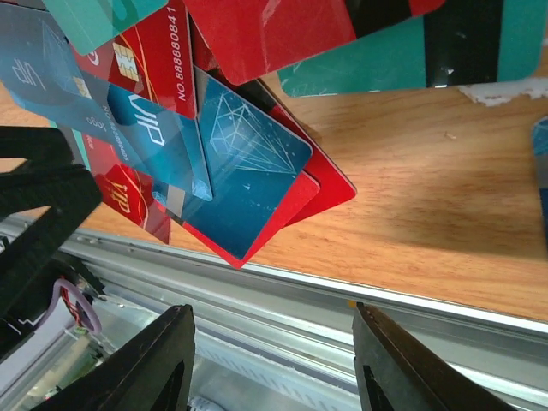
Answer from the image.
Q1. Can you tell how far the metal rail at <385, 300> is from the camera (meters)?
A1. About 0.158 m

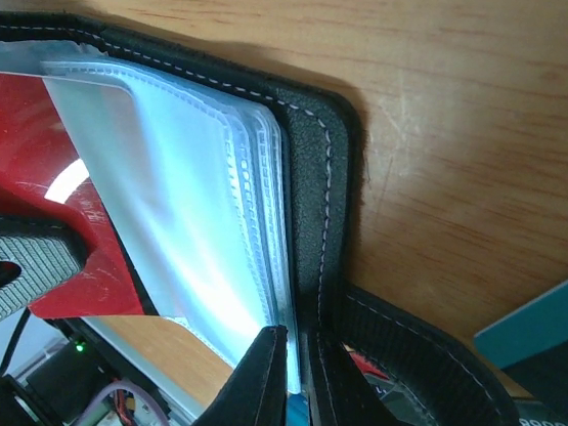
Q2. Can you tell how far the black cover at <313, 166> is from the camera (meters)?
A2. About 0.064 m

